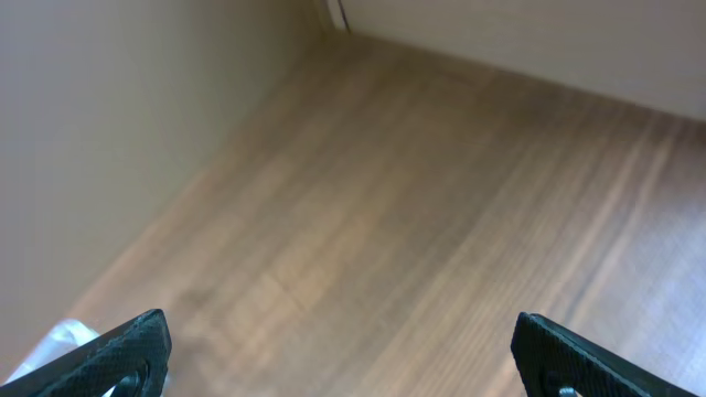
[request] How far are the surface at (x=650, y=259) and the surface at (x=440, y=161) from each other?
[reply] 275 millimeters.
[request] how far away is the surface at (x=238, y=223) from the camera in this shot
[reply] 613 millimeters.
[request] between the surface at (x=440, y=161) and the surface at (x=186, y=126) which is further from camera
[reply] The surface at (x=186, y=126).
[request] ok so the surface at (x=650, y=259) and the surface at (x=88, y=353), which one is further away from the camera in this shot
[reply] The surface at (x=650, y=259).
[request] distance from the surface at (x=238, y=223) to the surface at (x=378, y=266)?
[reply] 265 millimeters.
